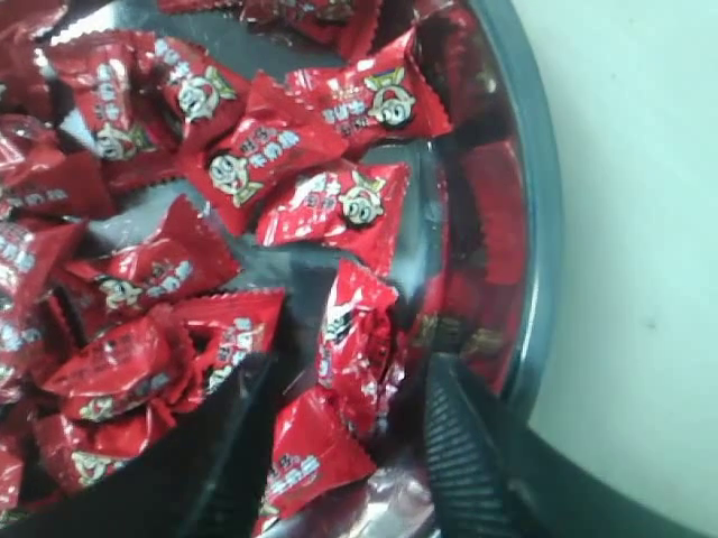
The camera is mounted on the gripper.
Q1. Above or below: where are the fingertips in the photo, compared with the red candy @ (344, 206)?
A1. below

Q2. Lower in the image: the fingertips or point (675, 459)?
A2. point (675, 459)

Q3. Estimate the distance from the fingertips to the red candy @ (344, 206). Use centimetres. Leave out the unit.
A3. 6.0

